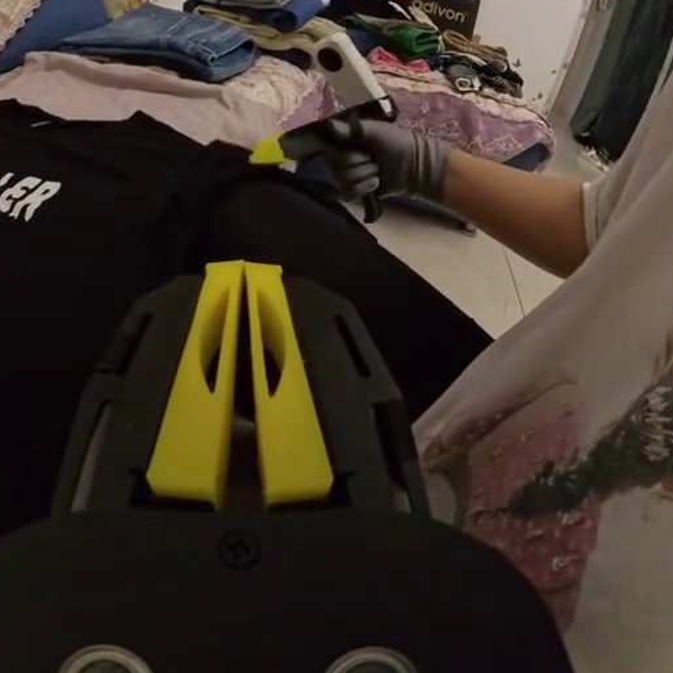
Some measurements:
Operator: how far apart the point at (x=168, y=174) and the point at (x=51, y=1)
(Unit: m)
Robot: 1.020 metres.
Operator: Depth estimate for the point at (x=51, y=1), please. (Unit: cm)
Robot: 60.1 centimetres.
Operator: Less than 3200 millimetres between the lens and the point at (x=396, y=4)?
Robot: Yes.
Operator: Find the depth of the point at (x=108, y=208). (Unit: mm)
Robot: 404 millimetres.
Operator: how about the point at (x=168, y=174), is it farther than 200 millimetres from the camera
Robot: Yes.
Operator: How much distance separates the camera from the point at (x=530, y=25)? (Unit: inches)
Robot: 87.1 inches.
